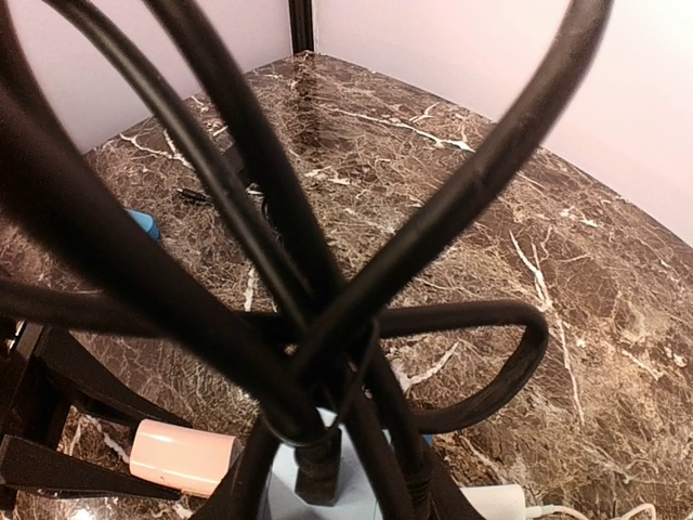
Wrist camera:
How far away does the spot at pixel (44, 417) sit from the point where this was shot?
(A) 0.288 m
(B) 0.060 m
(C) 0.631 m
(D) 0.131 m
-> (D) 0.131 m
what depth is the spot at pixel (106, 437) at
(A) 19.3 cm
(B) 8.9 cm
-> (A) 19.3 cm
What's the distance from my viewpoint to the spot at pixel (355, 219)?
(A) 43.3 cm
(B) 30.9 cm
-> (B) 30.9 cm
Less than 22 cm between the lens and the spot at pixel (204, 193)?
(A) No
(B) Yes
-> (A) No
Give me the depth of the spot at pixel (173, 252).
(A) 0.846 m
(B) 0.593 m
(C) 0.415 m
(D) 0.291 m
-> (D) 0.291 m
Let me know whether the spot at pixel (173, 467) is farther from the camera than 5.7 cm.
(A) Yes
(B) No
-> (A) Yes
